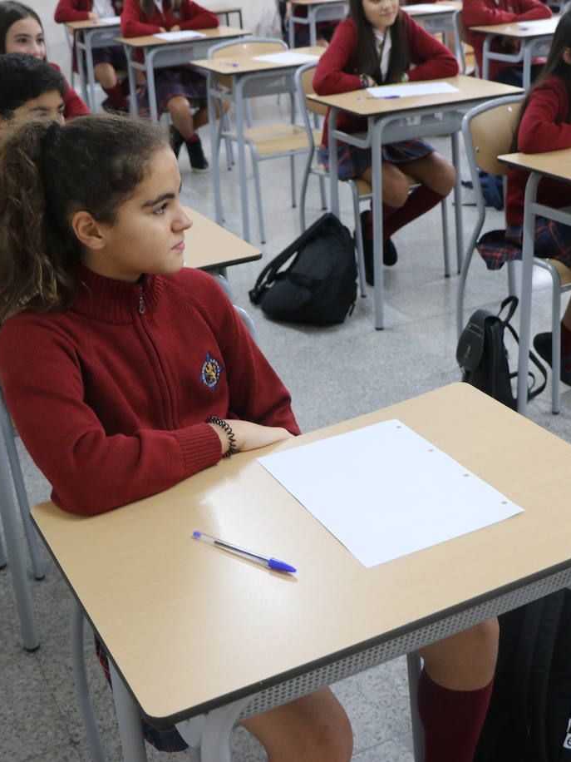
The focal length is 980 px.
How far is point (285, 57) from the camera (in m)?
4.25
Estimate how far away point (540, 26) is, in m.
5.21
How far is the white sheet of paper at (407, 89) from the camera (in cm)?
352.0
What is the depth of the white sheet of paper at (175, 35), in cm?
492.2
